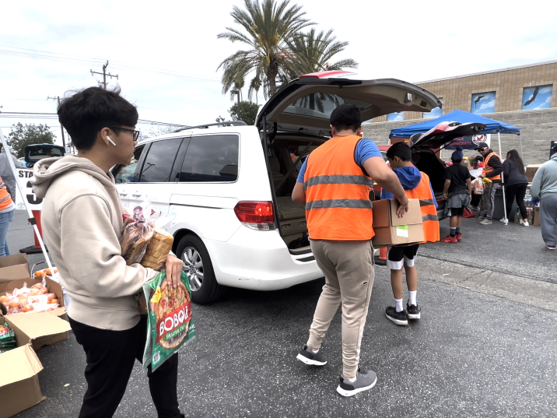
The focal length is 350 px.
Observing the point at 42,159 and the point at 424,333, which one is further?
the point at 424,333

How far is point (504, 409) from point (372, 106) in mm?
2902

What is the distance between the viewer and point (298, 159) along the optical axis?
4.93 meters

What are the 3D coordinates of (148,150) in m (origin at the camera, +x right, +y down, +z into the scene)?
(-1.63, -0.74, 4.46)

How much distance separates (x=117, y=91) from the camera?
1530 millimetres

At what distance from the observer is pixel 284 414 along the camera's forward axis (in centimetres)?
217

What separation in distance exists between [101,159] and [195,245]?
2.13 metres

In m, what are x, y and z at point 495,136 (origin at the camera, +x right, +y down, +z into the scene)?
(12.25, -4.07, 18.88)

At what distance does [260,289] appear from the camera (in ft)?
10.1

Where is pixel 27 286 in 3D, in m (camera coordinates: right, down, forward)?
(-2.53, 0.79, 3.64)

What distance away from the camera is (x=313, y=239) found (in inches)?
93.3

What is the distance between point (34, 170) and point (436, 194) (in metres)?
6.00

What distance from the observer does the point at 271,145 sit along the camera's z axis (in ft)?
14.4

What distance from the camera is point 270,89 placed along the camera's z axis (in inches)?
608

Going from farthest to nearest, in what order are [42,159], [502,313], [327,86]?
[502,313]
[327,86]
[42,159]

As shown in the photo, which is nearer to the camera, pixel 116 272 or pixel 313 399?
pixel 116 272

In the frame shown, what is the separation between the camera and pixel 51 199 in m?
1.31

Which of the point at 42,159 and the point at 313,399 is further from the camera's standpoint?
the point at 313,399

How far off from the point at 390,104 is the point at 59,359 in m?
3.66

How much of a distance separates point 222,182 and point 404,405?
7.52 feet

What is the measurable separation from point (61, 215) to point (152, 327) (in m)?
0.53

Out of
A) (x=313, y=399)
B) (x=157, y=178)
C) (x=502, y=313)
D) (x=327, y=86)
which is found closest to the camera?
(x=313, y=399)

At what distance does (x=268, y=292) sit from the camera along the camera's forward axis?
4.02 meters
